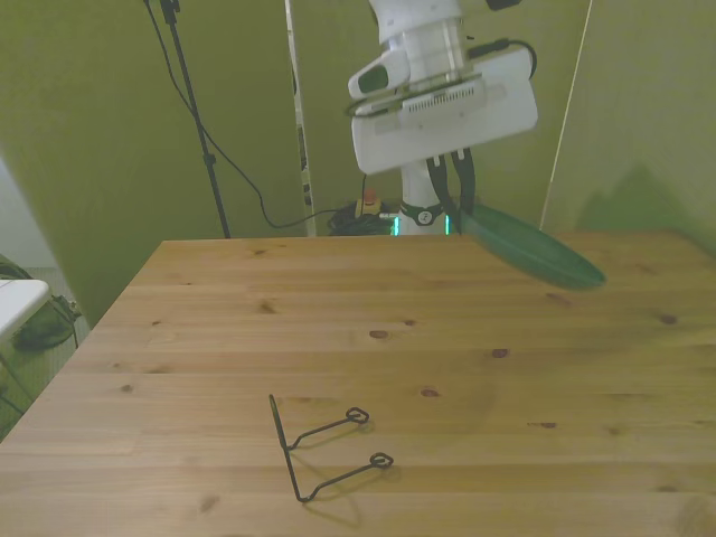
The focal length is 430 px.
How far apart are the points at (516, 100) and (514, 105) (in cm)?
0.6
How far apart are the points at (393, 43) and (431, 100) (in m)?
0.069
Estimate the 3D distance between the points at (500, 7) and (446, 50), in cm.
12.7
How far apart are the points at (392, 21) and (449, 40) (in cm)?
5.8
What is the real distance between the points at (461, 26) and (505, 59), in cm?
5.6
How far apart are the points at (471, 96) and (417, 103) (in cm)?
5.6
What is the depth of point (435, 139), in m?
0.472
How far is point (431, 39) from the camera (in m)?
0.414
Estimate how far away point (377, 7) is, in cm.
43.4
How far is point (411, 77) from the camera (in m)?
0.432
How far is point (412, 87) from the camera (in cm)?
45.5
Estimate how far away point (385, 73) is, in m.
0.437
